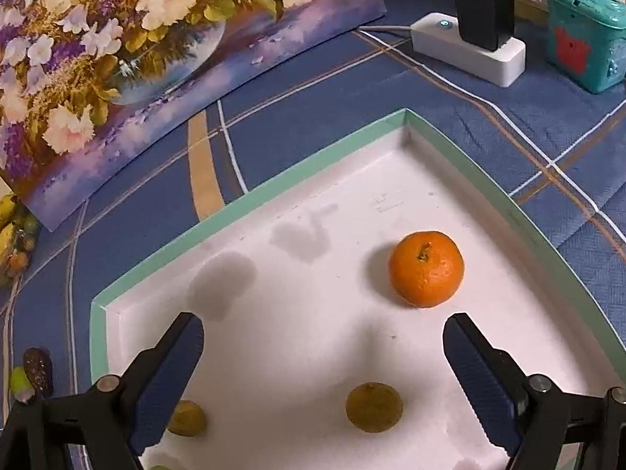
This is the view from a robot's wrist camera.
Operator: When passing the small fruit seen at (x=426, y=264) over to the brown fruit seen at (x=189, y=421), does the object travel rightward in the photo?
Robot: No
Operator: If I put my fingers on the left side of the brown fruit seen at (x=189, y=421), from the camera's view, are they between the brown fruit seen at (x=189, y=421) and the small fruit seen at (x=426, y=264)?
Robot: No
